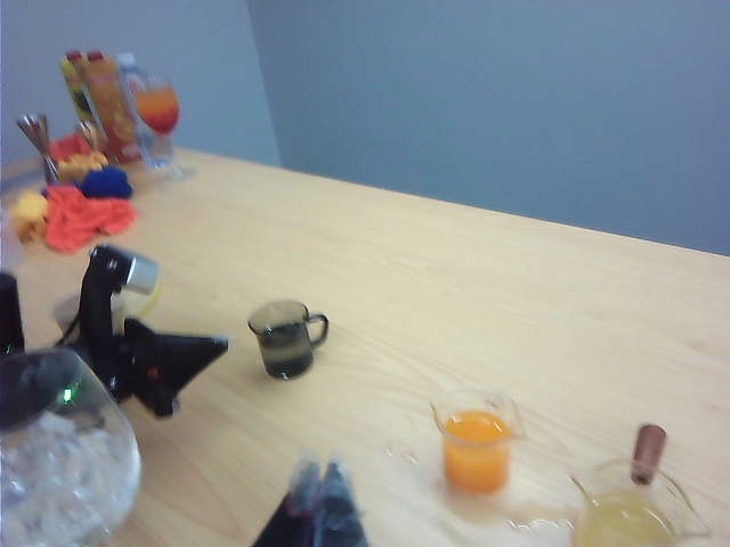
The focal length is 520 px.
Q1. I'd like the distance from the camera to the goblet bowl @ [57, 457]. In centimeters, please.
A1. 24.8 centimeters

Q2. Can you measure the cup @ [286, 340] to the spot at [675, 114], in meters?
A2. 1.244 meters

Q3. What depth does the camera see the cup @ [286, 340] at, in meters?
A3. 0.496 meters

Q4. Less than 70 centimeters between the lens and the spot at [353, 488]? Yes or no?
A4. yes

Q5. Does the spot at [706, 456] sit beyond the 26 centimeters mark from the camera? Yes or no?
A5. yes

